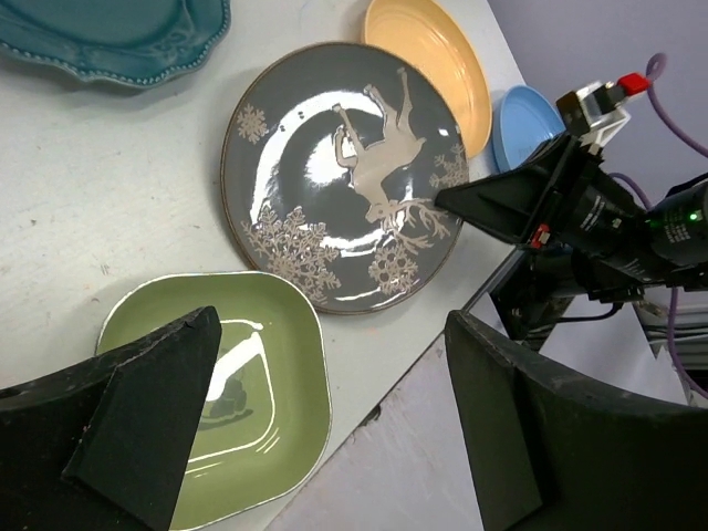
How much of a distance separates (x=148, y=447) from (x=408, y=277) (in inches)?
11.72

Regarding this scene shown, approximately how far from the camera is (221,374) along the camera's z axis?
294mm

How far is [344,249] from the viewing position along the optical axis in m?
0.361

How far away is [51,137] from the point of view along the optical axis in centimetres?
26.1

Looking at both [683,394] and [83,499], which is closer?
[83,499]

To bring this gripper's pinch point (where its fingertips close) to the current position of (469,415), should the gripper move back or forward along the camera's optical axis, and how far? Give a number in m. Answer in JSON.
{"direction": "back", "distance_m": 0.030}

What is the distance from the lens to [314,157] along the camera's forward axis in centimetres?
34.4

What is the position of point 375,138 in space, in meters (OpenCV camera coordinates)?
(0.025, -0.109, 0.361)

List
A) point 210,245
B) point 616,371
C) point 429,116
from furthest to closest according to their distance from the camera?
point 616,371
point 429,116
point 210,245

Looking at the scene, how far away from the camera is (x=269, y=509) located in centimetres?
29.9

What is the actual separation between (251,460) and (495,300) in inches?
13.04

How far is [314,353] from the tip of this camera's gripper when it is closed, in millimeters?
164

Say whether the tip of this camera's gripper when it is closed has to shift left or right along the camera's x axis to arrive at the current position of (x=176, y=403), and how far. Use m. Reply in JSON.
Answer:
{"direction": "left", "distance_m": 0.040}

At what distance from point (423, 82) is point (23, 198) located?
297 millimetres

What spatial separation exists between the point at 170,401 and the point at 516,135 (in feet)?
1.976

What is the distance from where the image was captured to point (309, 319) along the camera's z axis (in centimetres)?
30.7

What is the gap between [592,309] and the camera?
0.656 metres

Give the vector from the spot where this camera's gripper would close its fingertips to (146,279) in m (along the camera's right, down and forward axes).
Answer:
(-0.123, -0.010, 0.130)

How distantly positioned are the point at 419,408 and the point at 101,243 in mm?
295

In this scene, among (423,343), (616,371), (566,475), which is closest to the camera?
(566,475)

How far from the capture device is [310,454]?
291 mm

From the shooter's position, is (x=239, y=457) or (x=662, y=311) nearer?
(x=239, y=457)

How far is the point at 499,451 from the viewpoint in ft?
0.315

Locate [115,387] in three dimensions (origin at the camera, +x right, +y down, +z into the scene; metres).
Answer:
(-0.046, 0.023, 0.086)

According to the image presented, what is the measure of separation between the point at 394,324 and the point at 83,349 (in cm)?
24.9

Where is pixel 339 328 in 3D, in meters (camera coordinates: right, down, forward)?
(-0.005, 0.049, 0.364)

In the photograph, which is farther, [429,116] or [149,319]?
[429,116]
